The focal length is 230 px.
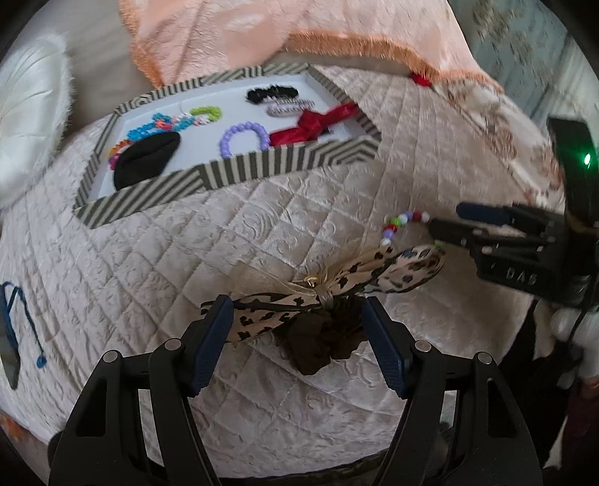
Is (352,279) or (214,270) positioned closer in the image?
(352,279)

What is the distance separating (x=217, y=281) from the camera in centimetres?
16.3

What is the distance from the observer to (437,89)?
1.458ft

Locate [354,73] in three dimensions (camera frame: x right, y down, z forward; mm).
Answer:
(123, -368, 382)

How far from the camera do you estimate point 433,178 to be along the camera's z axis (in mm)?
235

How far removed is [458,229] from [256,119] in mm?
257

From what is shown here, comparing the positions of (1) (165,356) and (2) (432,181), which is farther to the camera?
(2) (432,181)

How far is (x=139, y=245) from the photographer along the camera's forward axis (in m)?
0.17

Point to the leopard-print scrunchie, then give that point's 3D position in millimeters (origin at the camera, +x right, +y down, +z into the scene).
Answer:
(322, 299), at (14, 30, 124)

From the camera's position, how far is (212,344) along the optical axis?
81mm

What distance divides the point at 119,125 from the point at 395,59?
1.931 feet

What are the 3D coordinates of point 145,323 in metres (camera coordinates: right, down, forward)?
(-0.115, 0.060, 0.140)

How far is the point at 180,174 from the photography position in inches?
6.69

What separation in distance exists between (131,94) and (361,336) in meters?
0.59

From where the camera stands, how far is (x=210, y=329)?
3.23 inches

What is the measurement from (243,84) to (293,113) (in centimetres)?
12.4

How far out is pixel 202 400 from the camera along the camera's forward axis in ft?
0.40

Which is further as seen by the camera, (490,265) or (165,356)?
(490,265)
